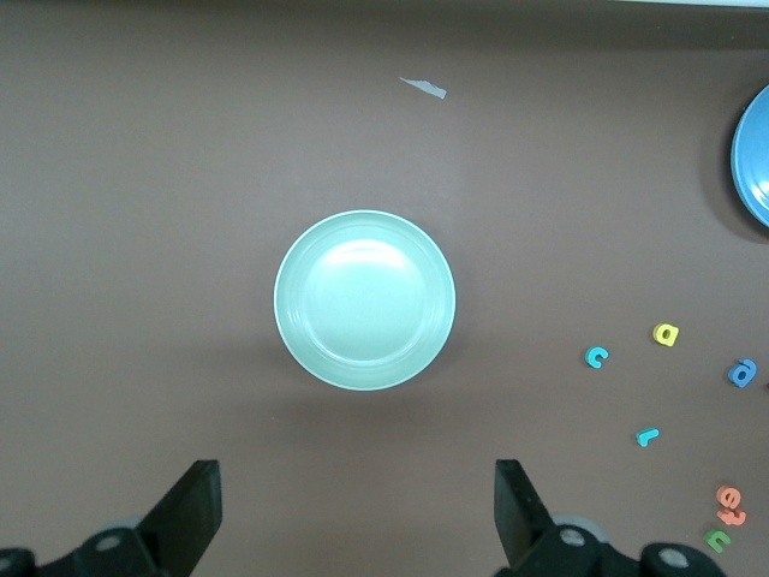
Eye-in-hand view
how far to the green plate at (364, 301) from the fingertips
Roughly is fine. 0.37 m.
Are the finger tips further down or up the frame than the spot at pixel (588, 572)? Up.
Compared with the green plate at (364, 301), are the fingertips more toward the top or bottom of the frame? Bottom.
